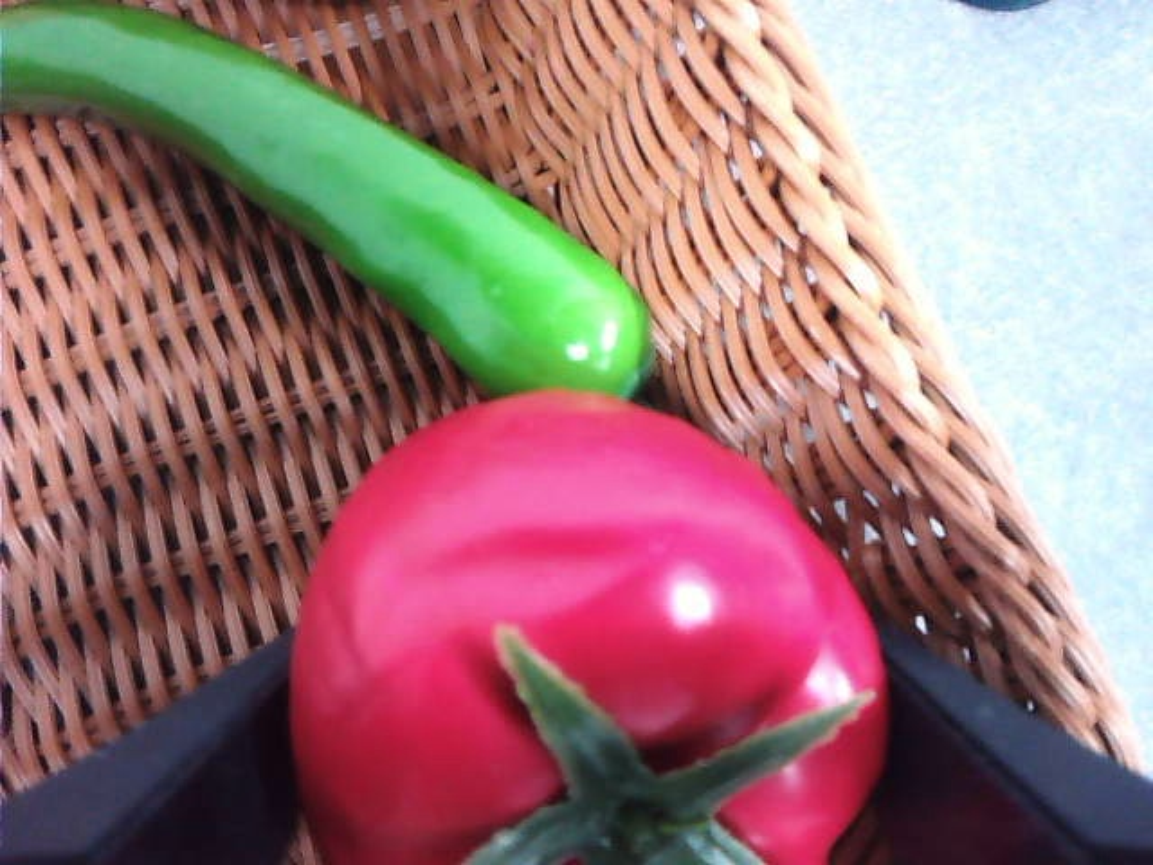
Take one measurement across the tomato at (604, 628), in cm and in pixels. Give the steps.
Actual span ≈ 6.4 cm
Edge pixels: (298, 628), (872, 628)
Span in pixels = 872 - 298 = 574 px
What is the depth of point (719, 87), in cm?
12.1
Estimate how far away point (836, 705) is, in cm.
8.2
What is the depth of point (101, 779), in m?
0.079
